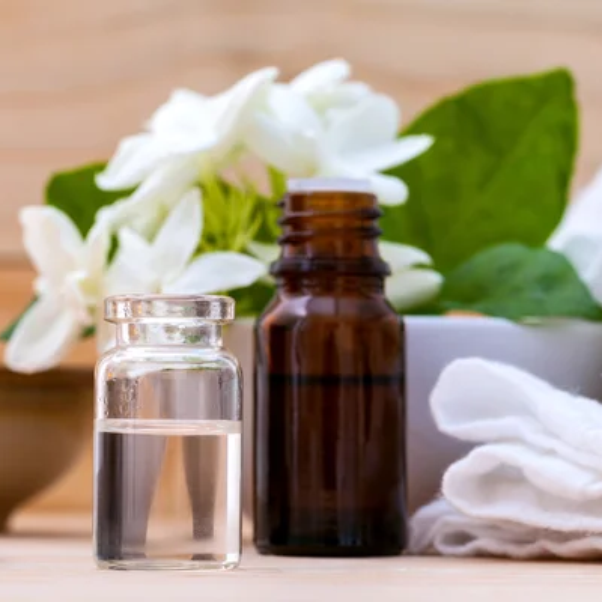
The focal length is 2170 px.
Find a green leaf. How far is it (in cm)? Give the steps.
Pixel: (489, 169)
Edges: (416, 246), (572, 82)
Size in pixels = sqrt((572 - 416)**2 + (246 - 82)**2) = 226 px
Physical size ~ 4.3 cm
Distance from the camera = focal length * physical size / size in pixels = 2170 * 4.3 / 226 = 41.3 cm
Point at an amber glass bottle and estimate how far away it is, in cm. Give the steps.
Pixel: (330, 384)
Edges: (330, 182), (333, 553)
Size in pixels = sqrt((333 - 330)**2 + (553 - 182)**2) = 371 px
Physical size ~ 6.1 cm
Distance from the camera = focal length * physical size / size in pixels = 2170 * 6.1 / 371 = 35.7 cm
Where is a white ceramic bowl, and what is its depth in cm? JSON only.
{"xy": [461, 340], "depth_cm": 38.5}
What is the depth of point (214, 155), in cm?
38.9
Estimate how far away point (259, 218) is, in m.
0.399
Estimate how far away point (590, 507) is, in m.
0.345
